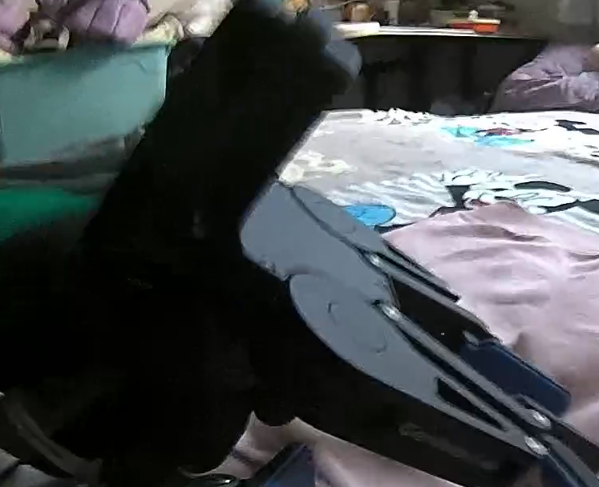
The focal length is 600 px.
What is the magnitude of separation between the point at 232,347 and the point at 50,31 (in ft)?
4.39

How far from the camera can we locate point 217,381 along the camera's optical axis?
6.72 inches

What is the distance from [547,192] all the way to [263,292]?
0.51 metres

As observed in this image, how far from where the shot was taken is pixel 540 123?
1.09 meters

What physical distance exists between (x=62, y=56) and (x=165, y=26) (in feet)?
0.94

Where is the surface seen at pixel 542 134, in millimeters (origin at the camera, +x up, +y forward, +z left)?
(195, 954, -406)

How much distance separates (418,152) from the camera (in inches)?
31.15

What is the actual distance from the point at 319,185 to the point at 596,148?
48.4 cm

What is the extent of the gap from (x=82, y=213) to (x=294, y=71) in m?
0.09

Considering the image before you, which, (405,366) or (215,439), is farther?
(215,439)

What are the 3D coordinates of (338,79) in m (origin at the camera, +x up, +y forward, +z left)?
(0.035, 0.126, -0.007)

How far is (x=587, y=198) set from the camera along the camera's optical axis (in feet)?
1.79

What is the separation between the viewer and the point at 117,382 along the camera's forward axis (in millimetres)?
179

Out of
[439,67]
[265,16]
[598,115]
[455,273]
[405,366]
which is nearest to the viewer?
[265,16]

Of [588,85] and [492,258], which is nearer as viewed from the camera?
[492,258]

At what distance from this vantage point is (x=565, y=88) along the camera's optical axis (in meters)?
1.38

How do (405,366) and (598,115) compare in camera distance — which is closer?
(405,366)

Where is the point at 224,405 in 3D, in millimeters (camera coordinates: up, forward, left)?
(-48, 177, 24)

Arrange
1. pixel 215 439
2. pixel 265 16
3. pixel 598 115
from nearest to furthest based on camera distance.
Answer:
pixel 265 16
pixel 215 439
pixel 598 115

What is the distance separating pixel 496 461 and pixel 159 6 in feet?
6.38

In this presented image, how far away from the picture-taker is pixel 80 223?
0.17m

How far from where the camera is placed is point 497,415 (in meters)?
0.16

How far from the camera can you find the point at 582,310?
27.9 cm
